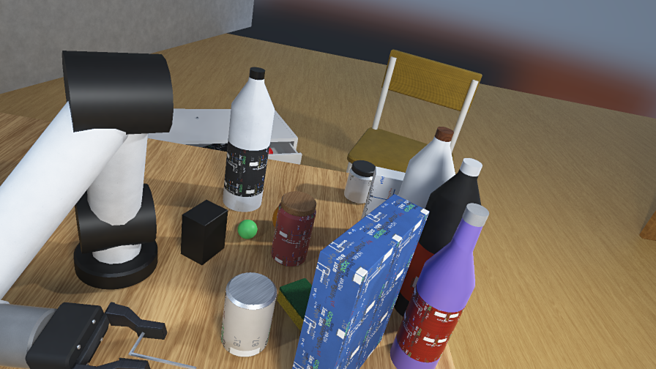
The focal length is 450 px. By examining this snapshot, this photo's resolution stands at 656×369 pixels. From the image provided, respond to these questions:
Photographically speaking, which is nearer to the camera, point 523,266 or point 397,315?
point 397,315

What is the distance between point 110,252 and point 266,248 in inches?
11.47

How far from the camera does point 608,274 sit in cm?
235.8

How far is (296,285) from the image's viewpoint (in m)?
0.785

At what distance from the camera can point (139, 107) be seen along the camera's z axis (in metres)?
0.528

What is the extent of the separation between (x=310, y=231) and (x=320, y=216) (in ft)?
0.653

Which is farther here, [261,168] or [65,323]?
[261,168]

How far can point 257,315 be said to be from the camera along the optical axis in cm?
63.5

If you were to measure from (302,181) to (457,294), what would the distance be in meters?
0.619

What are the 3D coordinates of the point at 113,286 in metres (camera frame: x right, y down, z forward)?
(-0.352, 0.167, 0.734)

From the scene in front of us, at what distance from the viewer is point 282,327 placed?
742 mm

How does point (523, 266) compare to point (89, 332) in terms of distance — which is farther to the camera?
point (523, 266)

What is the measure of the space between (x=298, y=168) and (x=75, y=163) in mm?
724

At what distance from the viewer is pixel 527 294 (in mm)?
2085

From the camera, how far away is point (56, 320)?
20.72 inches

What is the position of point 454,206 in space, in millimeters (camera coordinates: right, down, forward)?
(196, 34, 696)

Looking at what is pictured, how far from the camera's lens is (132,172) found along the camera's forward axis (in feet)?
2.048
